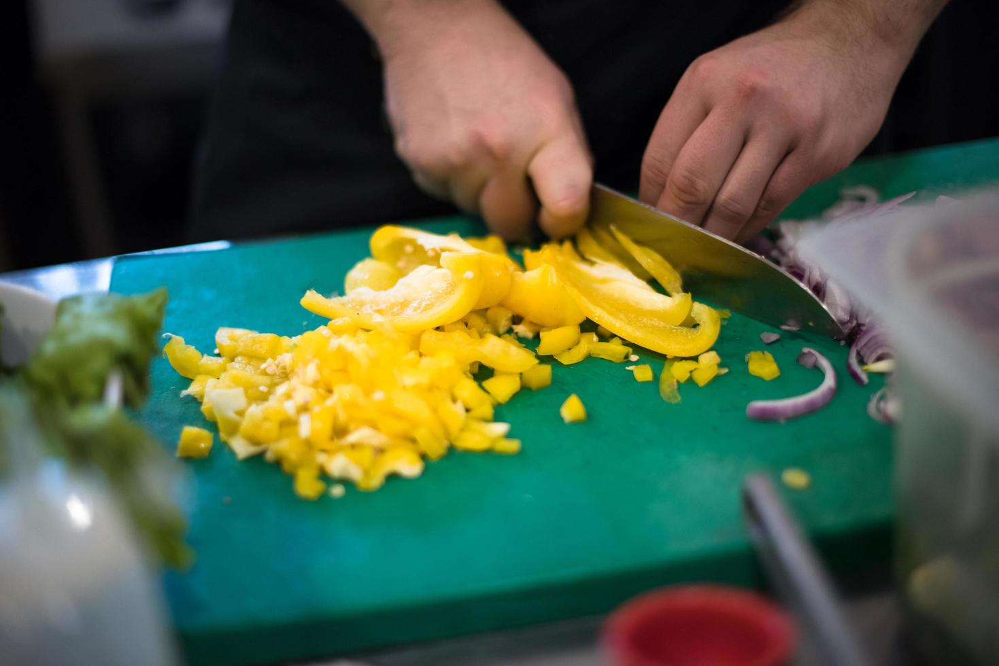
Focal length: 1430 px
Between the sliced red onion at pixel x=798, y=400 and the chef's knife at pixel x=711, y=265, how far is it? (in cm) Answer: 13.3 centimeters.
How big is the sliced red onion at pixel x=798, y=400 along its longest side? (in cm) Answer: 5.0 centimeters.
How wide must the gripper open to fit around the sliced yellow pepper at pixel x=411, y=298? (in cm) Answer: 3.4 centimeters.
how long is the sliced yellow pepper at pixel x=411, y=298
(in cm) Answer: 10.4 centimeters.
